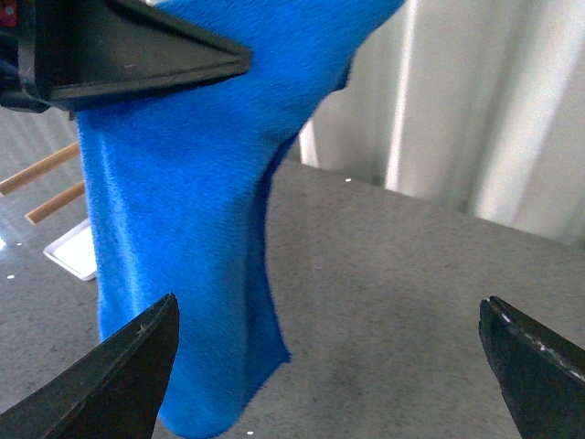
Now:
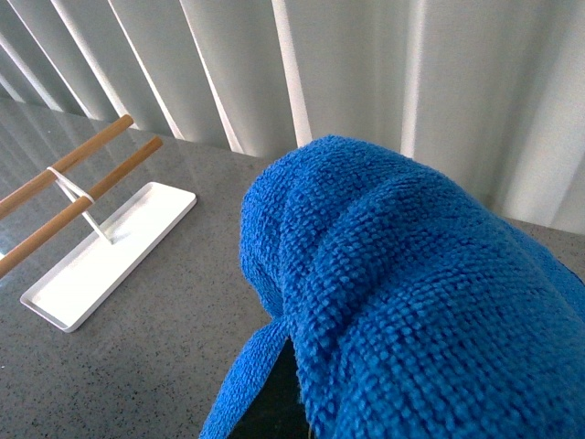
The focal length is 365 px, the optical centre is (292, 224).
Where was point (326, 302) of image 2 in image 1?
moved
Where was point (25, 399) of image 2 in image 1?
[44, 332]
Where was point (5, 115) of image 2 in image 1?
hidden
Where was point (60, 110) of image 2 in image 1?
hidden
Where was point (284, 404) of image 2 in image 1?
on the gripper
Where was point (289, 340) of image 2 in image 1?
on the gripper
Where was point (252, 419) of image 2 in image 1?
on the gripper
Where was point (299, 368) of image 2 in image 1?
on the gripper
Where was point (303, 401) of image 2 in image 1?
on the gripper
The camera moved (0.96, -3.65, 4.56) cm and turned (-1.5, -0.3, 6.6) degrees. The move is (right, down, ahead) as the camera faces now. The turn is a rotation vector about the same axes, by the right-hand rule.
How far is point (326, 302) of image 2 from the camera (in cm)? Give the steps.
In image 1: it moved, so can't triangulate
Estimated depth ≈ 6.3 cm
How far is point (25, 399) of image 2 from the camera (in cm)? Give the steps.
In image 1: (44, 332)
Lens distortion: small
Corrected for the turn = (44, 332) rotated by (1.5, 0.3, -6.6) degrees = (62, 349)
Shift in y = 349 - 399 = -50 px
Pixels from centre = 349 - 224 = 125 px
Depth = (focal length × move down - pixels from centre × move ahead) / shift = (365 × (-3.65) - 125 × 4.56) / (-50) = (-1332.25 - 570) / (-50) = -1902.25 / (-50) = 38.0 cm
